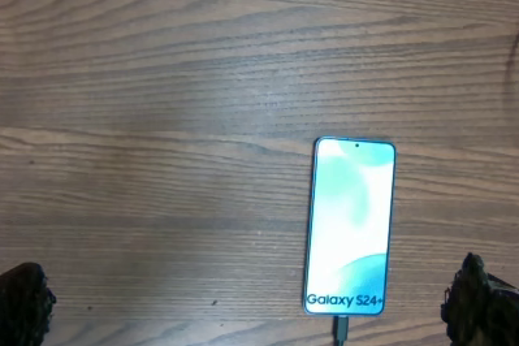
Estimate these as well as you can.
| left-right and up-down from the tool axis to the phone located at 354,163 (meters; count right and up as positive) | (+0.088, -0.114) |
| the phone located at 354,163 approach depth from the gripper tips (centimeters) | 25.9 |
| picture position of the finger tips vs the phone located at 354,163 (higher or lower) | lower |
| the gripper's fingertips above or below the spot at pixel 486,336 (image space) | above |
